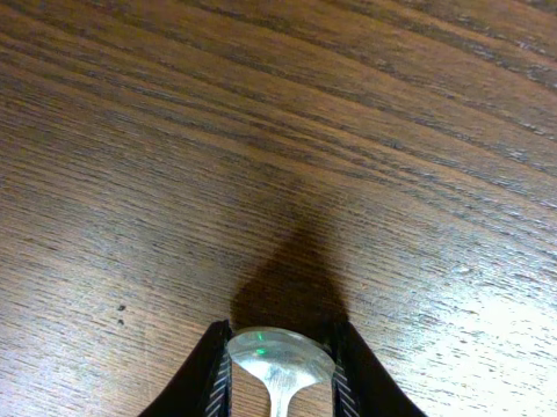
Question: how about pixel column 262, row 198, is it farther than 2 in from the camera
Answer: yes

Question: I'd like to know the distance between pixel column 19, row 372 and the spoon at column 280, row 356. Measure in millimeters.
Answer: approximately 93 mm

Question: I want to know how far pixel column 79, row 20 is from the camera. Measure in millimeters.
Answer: approximately 73 mm

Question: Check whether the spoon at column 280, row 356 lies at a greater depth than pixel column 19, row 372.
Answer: no

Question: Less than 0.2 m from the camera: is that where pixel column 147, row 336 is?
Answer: yes

